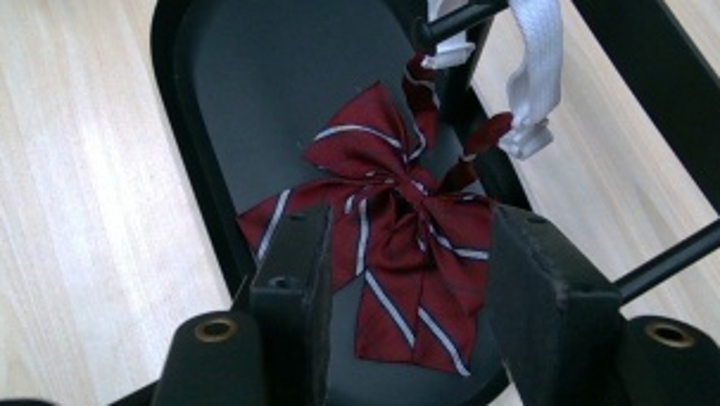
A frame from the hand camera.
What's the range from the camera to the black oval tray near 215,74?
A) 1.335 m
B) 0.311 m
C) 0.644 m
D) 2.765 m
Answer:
B
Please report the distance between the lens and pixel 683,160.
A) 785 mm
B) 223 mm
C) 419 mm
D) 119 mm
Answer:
D
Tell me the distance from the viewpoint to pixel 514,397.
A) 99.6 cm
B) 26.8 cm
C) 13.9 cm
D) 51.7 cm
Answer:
B
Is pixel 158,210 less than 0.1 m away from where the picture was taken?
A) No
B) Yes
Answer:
A
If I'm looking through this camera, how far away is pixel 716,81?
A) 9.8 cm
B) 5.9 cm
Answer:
A
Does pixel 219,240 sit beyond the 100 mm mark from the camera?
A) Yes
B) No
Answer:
A
